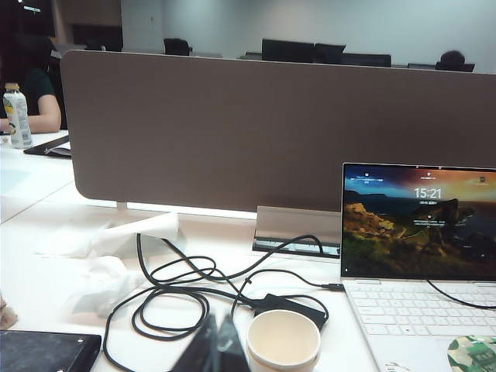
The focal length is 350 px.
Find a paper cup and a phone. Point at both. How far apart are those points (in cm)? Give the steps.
Paper cup: pixel (283, 341), depth ≈ 36.9 cm
Phone: pixel (46, 352), depth ≈ 39.8 cm
Offset in the image plane ≈ 26.7 cm
Depth offset = 39.8 − 36.9 = 2.9 cm
Straight-line distance = √(offset in the image plane² + depth offset²) = √(26.7² + 2.9²) = 26.9 cm
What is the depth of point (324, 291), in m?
0.572
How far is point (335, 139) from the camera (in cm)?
71.4
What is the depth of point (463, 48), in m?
3.668
